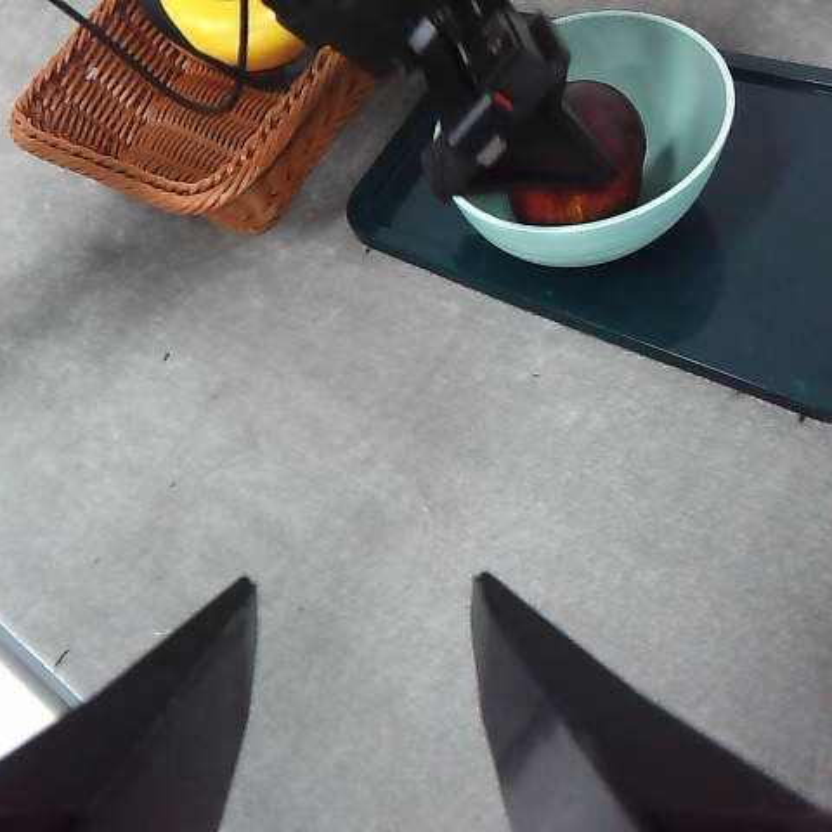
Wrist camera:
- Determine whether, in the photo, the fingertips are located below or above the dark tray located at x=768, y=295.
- below
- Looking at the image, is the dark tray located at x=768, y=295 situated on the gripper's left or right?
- right
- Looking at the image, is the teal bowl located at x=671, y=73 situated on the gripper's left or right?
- right
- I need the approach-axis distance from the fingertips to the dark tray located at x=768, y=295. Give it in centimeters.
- 21.5 cm
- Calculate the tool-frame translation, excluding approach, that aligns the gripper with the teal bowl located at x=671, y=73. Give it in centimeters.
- right by 13.3 cm, up by 8.6 cm
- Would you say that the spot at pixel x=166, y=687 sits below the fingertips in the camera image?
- yes
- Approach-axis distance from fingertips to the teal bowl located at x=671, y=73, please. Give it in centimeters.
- 26.4 cm
